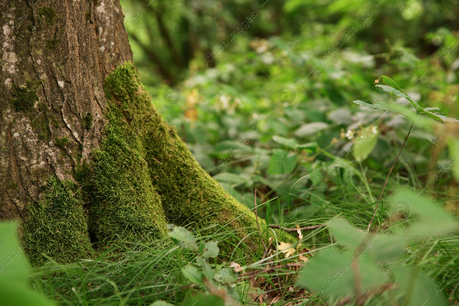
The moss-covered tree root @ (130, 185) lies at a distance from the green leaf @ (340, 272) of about 38 centimetres.
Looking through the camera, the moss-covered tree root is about 58 centimetres away.
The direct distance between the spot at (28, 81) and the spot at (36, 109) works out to 5 centimetres.
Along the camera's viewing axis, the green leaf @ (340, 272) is 36 centimetres out.
